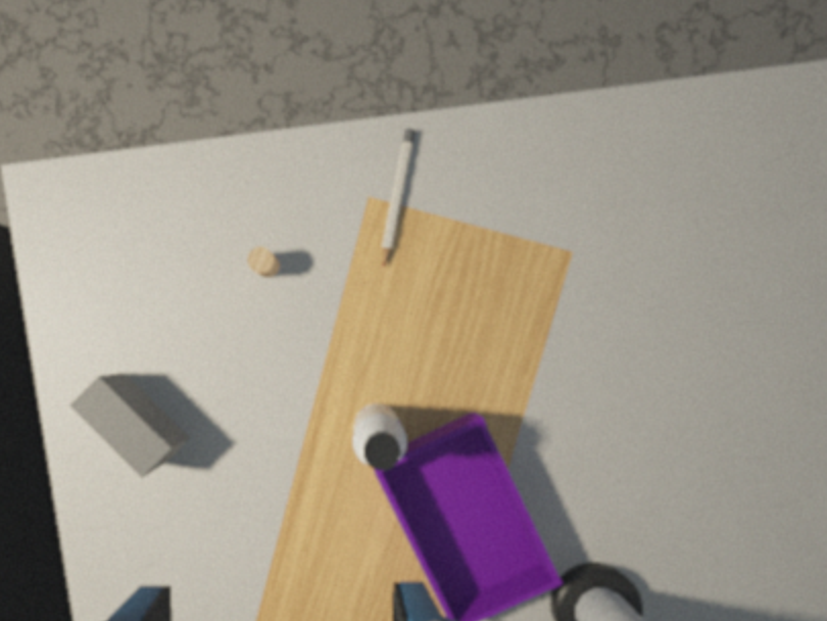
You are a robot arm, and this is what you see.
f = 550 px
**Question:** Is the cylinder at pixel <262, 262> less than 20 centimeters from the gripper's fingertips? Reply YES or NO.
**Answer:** NO.

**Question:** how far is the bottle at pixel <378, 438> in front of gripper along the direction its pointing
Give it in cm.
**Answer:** About 28 centimeters, forward only.

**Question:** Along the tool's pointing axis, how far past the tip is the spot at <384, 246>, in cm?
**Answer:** Looks like 42 centimeters.

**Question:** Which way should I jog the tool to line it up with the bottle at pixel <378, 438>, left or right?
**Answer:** Right.

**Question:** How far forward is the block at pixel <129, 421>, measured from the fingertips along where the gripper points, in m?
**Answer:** About 0.37 meters, forward only.

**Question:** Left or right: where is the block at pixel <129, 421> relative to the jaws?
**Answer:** Easy: left.

